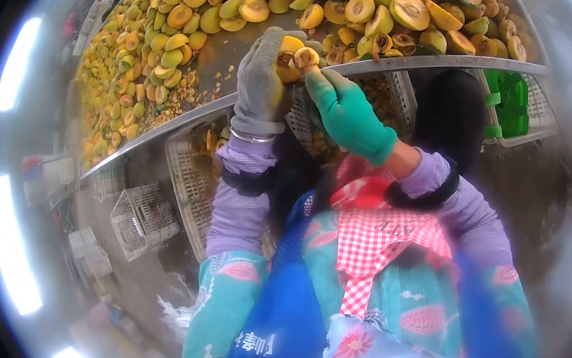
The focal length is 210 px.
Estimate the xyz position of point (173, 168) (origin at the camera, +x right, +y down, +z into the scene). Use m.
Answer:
(-0.451, -0.042, 0.763)

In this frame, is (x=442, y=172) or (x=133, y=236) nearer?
(x=442, y=172)

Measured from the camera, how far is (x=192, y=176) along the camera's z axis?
0.850 meters

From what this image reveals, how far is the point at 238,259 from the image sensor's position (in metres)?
0.263

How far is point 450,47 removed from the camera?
0.227m

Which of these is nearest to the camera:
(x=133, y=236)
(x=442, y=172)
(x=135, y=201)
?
(x=442, y=172)

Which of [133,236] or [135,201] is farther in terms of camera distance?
[133,236]

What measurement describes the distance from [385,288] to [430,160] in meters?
0.158

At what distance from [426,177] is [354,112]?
0.379 ft

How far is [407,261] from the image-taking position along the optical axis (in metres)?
0.189

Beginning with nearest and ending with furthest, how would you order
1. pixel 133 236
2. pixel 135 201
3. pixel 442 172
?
pixel 442 172 < pixel 135 201 < pixel 133 236

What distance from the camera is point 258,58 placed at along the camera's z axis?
0.207m

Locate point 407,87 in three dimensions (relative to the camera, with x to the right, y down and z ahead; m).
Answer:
(0.286, -0.222, 0.415)

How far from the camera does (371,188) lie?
370 mm

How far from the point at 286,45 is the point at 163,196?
1304 millimetres

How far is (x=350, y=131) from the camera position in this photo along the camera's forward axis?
20.8 cm

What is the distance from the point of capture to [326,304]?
0.597 ft

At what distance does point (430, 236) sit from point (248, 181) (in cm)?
24.1

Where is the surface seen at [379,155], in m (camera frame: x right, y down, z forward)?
(0.101, -0.025, 0.212)

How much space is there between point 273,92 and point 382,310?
0.254 meters

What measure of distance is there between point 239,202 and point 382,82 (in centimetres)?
64.6

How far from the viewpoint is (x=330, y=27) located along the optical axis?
34.3 cm
